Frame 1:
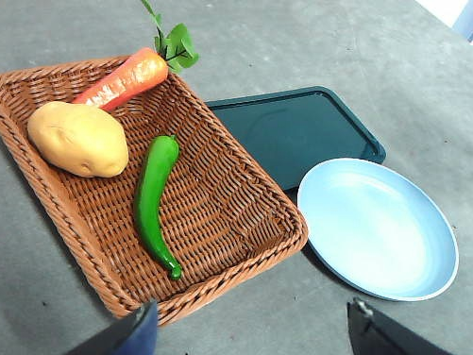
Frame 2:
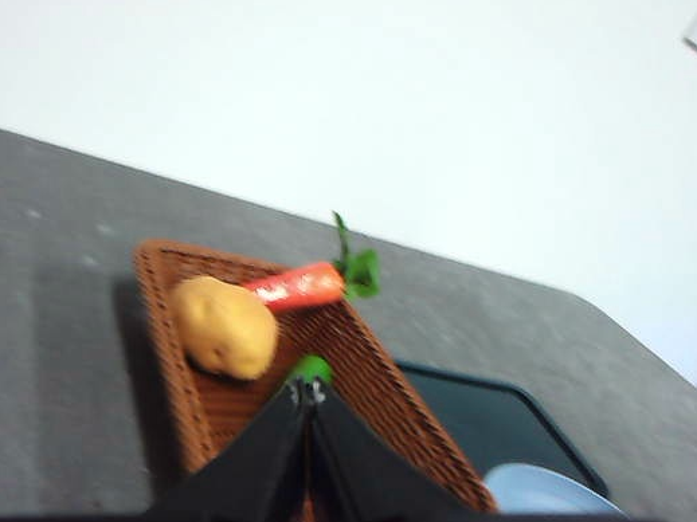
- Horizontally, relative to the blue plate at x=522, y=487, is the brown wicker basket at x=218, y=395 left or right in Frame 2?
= left
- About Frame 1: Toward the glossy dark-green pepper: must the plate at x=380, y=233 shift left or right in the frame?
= left
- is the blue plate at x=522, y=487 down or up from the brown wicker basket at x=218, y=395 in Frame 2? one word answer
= down
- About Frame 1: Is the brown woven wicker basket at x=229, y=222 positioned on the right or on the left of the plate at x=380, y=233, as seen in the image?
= left
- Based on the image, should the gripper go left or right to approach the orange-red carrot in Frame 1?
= left
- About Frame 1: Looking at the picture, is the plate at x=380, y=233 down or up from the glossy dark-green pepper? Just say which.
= down
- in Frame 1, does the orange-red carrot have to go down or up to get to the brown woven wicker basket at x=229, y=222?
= down
